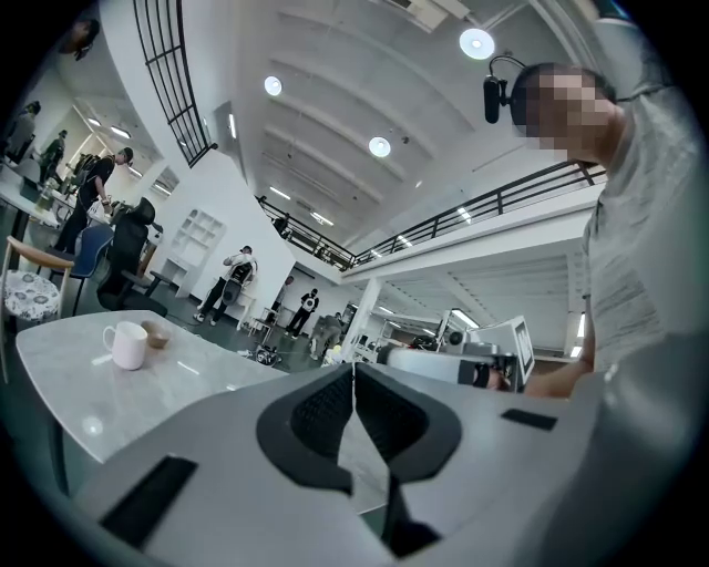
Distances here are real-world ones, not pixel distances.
Input: Please give distance of the spot at (409, 310) from the spot at (390, 288).
Output: 143 cm.
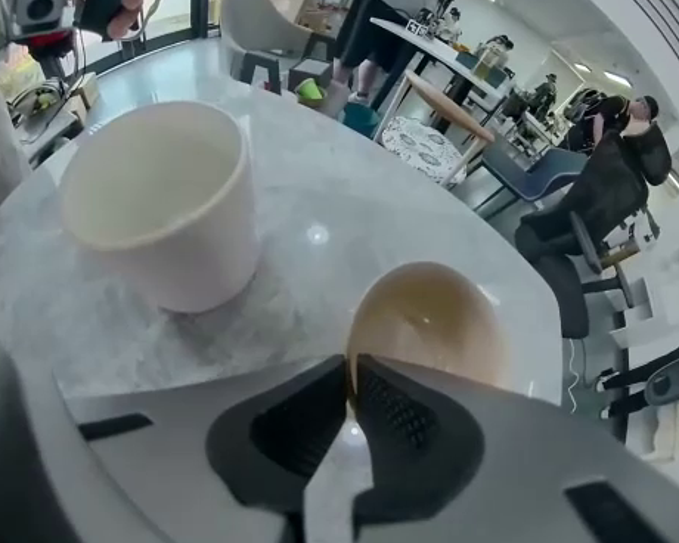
Input: Please give distance of the spot at (489, 208) from the spot at (508, 269).
Output: 190 cm.
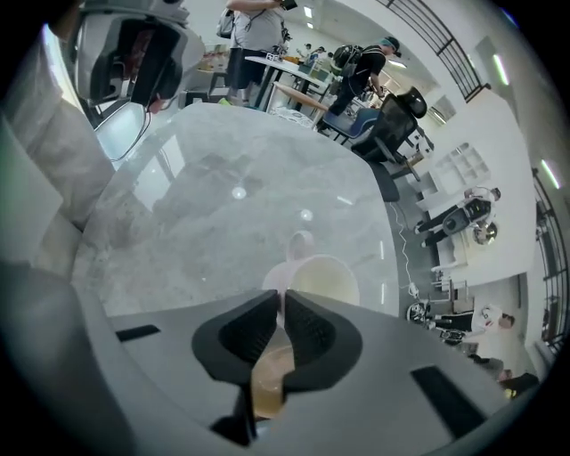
Input: Please give distance of the spot at (277, 172) from the spot at (248, 207).
Output: 10 cm.
